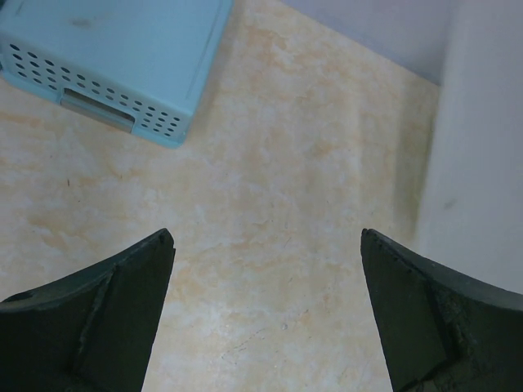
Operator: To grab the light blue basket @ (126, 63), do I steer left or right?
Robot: To bring the tool in line with the light blue basket, nudge it left.
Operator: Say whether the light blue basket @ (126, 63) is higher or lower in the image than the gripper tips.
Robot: The light blue basket @ (126, 63) is higher in the image.
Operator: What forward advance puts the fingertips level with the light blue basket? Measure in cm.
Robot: For the fingertips to be even with the light blue basket, the arm must advance 23.3 cm.
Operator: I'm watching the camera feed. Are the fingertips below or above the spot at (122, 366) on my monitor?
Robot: The fingertips appear above the spot at (122, 366) in the 2D image.
